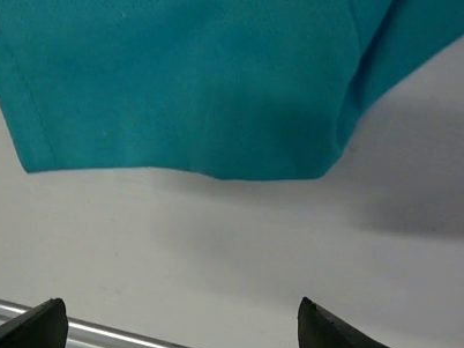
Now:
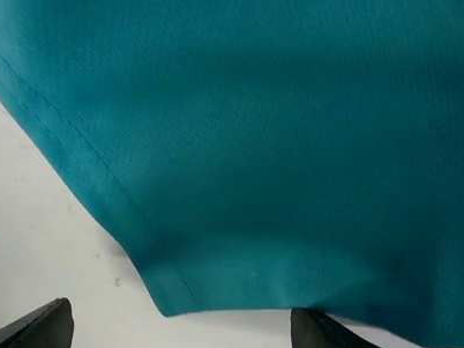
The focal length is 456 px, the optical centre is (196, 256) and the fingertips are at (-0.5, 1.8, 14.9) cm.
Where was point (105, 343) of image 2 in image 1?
out of view
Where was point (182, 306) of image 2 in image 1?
[43, 164]
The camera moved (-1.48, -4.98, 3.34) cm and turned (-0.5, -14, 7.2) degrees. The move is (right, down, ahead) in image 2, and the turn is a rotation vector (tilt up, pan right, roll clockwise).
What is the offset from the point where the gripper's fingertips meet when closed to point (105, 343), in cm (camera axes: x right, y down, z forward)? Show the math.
In image 1: out of view, so can't triangulate
Depth by eye ≈ 21.7 cm
Right of the camera = (x - centre x) × depth / focal length = (105 - 196) × 21.7 / 456 = -4.3 cm
Down from the camera = (y - centre y) × depth / focal length = (343 - 256) × 21.7 / 456 = 4.1 cm
Offset = (right, down, depth) - fingertips = (-4.3, 4.1, 21.7) - (-0.5, 1.8, 14.9) = (-3.8, 2.3, 6.8) cm
Would closing now pinch that exact spot? no
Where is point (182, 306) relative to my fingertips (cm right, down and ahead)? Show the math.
In image 1: (43, 164)
Lens distortion: small
Without the rotation = (43, 164) rotated by (0.5, 14, -7.2) degrees = (149, 177)
Shift in y = 177 - 306 = -129 px
Pixels from centre = 177 - 256 = -79 px
Depth = (focal length × move down - pixels from centre × move ahead) / shift = (456 × (-4.98) - (-79) × 3.34) / (-129) = (-2270.88 - (-263.86)) / (-129) = -2007.02 / (-129) = 15.6 cm
Right of the camera = (x - centre x) × depth / focal length = (182 - 196) × 15.6 / 456 = -0.5 cm
Down from the camera = (y - centre y) × depth / focal length = (306 - 256) × 15.6 / 456 = 1.7 cm
Offset = (right, down, depth) - fingertips = (-0.5, 1.7, 15.6) - (-0.5, 1.8, 14.9) = (0.0, -0.1, 0.7) cm
Would closing now pinch that exact spot? maybe
